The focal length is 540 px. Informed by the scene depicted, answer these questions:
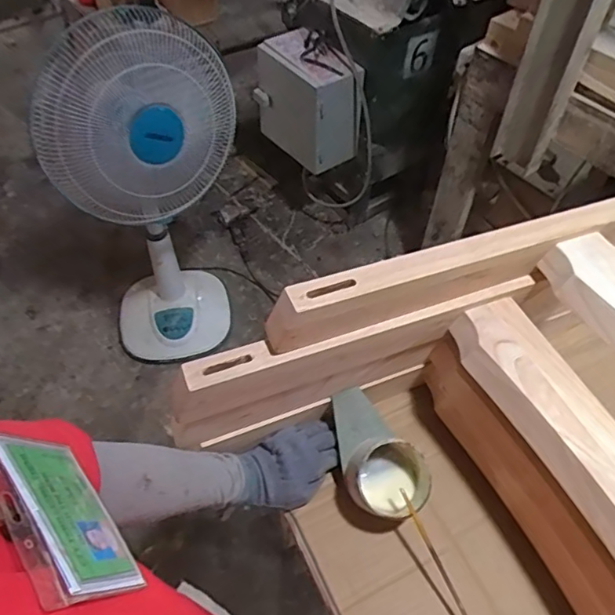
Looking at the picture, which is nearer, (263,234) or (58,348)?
(58,348)

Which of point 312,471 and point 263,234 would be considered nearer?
point 312,471

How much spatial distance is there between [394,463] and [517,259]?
26.2 centimetres

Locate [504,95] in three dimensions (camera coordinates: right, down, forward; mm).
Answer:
(455, -490, 1258)

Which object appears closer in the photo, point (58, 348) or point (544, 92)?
point (544, 92)

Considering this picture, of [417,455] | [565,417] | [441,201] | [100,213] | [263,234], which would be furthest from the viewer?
[263,234]

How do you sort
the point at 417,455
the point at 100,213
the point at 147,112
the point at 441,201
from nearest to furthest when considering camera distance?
1. the point at 417,455
2. the point at 147,112
3. the point at 100,213
4. the point at 441,201

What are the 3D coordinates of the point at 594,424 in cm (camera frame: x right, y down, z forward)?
(27.0, 11.0, 51.3)

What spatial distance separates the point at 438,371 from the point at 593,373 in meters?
0.232

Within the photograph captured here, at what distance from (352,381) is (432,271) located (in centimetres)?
16.8

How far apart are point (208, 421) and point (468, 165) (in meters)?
1.163

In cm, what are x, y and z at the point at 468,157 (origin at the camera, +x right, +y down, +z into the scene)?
(42.8, -39.9, 144.7)

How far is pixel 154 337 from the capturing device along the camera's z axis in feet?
5.438

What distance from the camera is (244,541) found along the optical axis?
1356mm

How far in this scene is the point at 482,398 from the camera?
0.587m

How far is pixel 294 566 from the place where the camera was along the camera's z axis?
1.314 m

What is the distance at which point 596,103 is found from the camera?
1.136 metres

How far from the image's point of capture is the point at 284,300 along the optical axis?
490 millimetres

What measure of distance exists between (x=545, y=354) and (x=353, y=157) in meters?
1.405

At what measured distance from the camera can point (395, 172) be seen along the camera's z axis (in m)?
2.005

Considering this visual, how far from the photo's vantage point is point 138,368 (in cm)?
165.8

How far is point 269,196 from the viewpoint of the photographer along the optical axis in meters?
2.139

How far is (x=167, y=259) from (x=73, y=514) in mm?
1394
